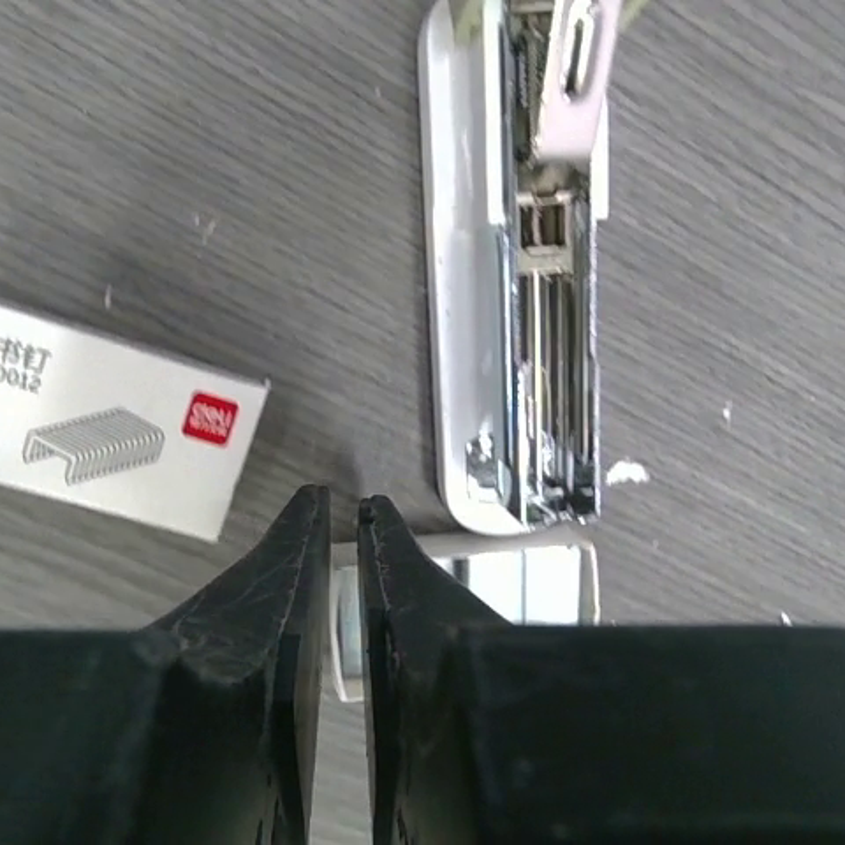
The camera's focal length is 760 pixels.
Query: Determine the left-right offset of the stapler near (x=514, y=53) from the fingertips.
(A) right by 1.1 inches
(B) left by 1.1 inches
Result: (A)
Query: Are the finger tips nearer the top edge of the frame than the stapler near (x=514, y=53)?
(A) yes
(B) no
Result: (B)
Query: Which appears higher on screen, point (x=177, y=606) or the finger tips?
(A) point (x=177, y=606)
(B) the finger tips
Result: (B)
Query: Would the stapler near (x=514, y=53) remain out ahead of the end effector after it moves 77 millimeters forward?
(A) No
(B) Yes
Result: (A)
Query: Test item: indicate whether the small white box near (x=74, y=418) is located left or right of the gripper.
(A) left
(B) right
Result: (A)
